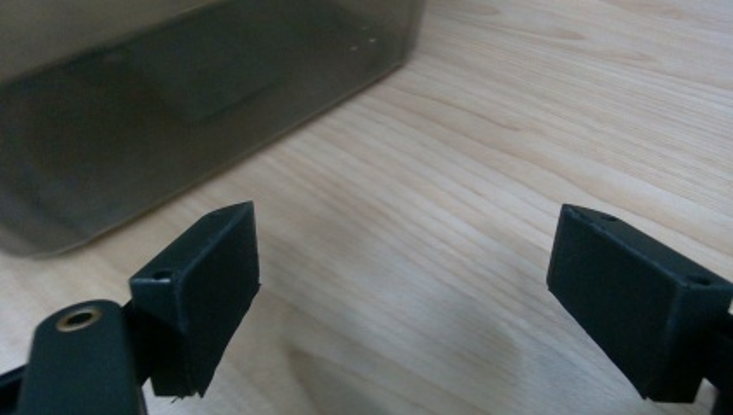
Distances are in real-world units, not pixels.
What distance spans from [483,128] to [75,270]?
16.3 cm

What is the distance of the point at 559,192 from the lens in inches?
5.65

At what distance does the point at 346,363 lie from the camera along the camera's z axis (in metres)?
0.107

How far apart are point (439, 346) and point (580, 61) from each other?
172 millimetres

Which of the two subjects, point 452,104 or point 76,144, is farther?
point 452,104

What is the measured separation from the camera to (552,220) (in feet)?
0.447

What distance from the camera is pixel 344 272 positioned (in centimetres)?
12.4

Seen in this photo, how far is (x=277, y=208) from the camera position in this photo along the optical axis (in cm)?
13.9

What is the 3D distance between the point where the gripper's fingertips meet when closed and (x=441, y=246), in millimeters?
26

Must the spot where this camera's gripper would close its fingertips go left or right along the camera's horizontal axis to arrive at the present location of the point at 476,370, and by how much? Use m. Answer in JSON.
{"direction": "right", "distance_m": 0.022}

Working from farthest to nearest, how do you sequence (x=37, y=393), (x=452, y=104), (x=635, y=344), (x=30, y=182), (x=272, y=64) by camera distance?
1. (x=452, y=104)
2. (x=272, y=64)
3. (x=30, y=182)
4. (x=635, y=344)
5. (x=37, y=393)

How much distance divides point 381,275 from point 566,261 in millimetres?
57

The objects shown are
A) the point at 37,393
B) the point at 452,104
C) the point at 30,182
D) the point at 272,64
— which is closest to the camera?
the point at 37,393

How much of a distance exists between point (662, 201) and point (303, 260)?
0.446ft

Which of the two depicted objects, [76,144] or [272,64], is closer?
[76,144]

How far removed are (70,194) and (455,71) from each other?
6.62 inches

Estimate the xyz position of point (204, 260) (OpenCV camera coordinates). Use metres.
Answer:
(-0.030, 0.010, 0.069)

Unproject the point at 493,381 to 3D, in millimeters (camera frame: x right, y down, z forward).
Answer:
(36, 49, 104)

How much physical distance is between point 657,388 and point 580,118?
0.136 m

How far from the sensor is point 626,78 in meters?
0.187

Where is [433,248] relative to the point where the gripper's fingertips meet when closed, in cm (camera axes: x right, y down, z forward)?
(1.4, 0.8, 1.7)

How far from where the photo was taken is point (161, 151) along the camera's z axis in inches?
4.88

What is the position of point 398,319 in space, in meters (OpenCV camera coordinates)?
(0.010, 0.034, 0.115)

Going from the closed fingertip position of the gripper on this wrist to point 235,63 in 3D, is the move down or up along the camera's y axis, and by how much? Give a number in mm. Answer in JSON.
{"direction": "up", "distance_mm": 54}

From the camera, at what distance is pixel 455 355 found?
0.108 m

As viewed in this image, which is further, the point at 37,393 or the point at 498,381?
the point at 498,381

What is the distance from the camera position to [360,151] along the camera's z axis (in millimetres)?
156
